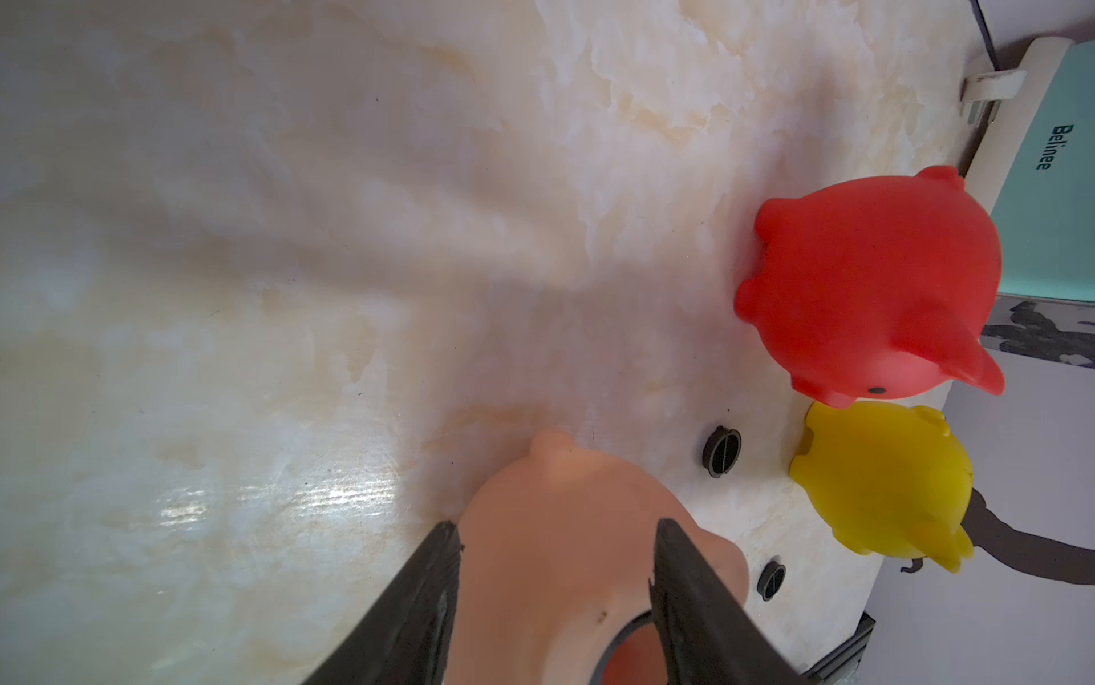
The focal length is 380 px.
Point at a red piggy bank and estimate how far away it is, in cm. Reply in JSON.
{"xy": [868, 295], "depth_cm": 18.2}
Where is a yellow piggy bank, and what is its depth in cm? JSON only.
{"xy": [884, 469], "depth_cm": 28.9}
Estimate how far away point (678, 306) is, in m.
0.22
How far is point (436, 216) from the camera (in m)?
0.14
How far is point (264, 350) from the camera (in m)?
0.12
